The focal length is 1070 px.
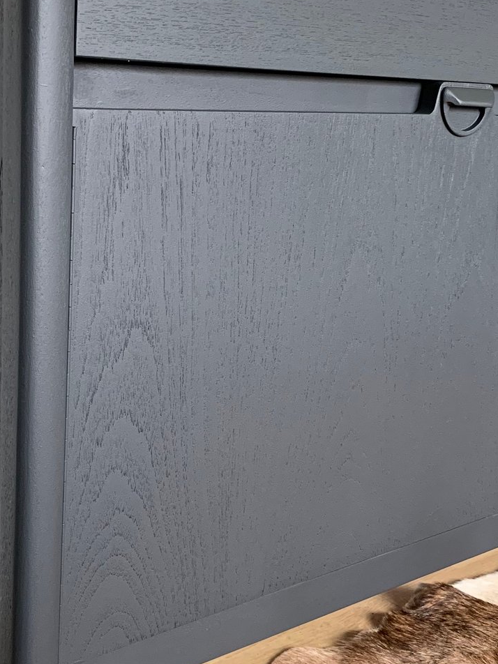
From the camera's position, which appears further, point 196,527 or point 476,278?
point 476,278

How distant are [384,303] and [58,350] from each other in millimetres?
366

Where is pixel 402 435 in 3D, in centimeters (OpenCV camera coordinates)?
(15, 10, 104)

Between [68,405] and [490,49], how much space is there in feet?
1.74

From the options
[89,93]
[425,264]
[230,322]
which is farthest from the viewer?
[425,264]

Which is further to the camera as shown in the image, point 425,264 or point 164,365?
point 425,264

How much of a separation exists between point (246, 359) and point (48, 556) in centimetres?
23

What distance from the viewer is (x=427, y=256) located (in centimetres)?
100

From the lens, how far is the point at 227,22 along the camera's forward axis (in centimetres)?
76

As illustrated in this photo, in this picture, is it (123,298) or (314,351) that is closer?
(123,298)

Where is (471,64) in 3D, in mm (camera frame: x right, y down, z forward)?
(197, -238, 984)

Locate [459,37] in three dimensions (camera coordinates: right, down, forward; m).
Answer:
(0.18, -0.26, 0.96)

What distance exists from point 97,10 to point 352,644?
3.11 feet

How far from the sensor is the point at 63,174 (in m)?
0.68

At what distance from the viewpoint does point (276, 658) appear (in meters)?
1.34

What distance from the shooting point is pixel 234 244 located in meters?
0.82

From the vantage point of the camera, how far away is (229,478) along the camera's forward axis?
88 centimetres

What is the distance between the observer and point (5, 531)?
0.73 metres

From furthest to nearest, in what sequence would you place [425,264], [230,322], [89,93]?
[425,264], [230,322], [89,93]

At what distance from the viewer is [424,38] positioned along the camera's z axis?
0.93 m

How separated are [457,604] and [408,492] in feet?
1.56

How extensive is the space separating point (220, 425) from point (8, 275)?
0.79 feet

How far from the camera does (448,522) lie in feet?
3.75
